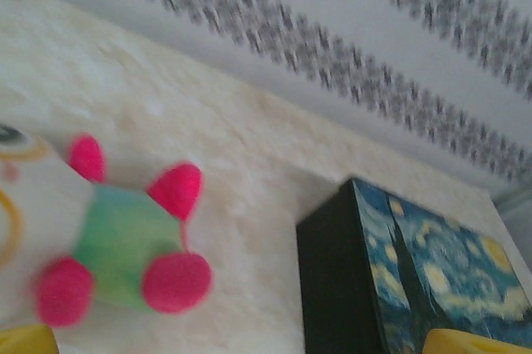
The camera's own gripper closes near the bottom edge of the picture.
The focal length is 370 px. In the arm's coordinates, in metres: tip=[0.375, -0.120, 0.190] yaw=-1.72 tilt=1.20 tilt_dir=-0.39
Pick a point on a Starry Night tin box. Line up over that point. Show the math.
Starry Night tin box: pixel (391, 271)
Spot straight below the gripper: below the image
Gap right in the image: about 0.191 m
Gap up in the image: about 0.117 m
Image right, in the arm's axes = (cos(yaw), sin(yaw)) = (cos(-1.72), sin(-1.72)) = (-0.149, -0.989)
Image up, in the arm's axes = (-sin(yaw), cos(yaw)) = (0.989, -0.149)
Move = gap right * image right + gap up * image up = 0.191 * (-0.149, -0.989) + 0.117 * (0.989, -0.149) = (0.087, -0.206) m
Goal = tip + move = (0.375, -0.120) + (0.087, -0.206) = (0.462, -0.326) m
Length of the move = sqrt(0.087^2 + (-0.206)^2) = 0.224 m
Lined up to begin with (within 0.02 m)? 0.224 >= 0.02, so no
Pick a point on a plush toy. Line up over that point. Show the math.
Plush toy: pixel (44, 235)
Spot straight below the gripper: below the image
Gap right in the image: about -0.056 m
Gap up in the image: about 0.082 m
Image right, in the arm's axes = (cos(yaw), sin(yaw)) = (cos(-1.72), sin(-1.72)) = (-0.149, -0.989)
Image up, in the arm's axes = (-sin(yaw), cos(yaw)) = (0.989, -0.149)
Move = gap right * image right + gap up * image up = -0.056 * (-0.149, -0.989) + 0.082 * (0.989, -0.149) = (0.089, 0.043) m
Goal = tip + move = (0.375, -0.120) + (0.089, 0.043) = (0.464, -0.077) m
Length of the move = sqrt(0.089^2 + 0.043^2) = 0.099 m
Lined up to begin with (within 0.02 m)? 0.099 >= 0.02, so no
